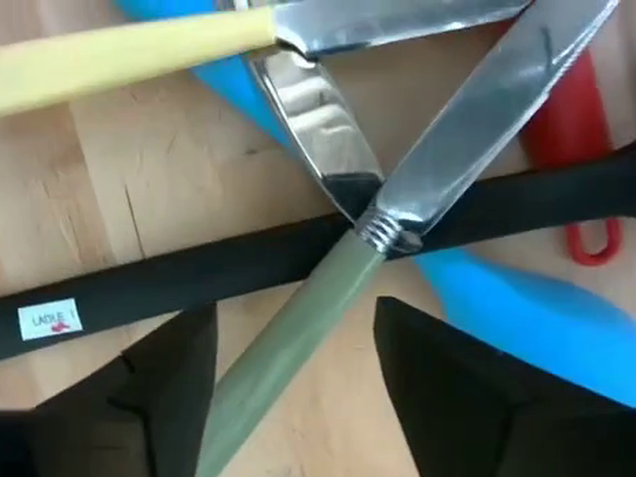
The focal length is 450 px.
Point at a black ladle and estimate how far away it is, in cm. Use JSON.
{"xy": [239, 282], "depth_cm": 14.9}
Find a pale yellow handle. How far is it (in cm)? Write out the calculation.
Location: (102, 62)
Endpoints: (101, 29), (113, 87)
Apparent span = √((113 − 101)² + (87 − 29)²) = 59 px
Actual span ≈ 1.6 cm
Depth = focal length × actual span / apparent span = 450 × 1.6 / 59 = 12.2 cm
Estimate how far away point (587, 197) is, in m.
0.121
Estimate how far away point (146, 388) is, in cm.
6.5
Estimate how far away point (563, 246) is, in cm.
14.3
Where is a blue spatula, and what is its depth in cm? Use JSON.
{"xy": [543, 308], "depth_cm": 14.2}
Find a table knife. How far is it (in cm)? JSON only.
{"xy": [294, 352], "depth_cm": 12.5}
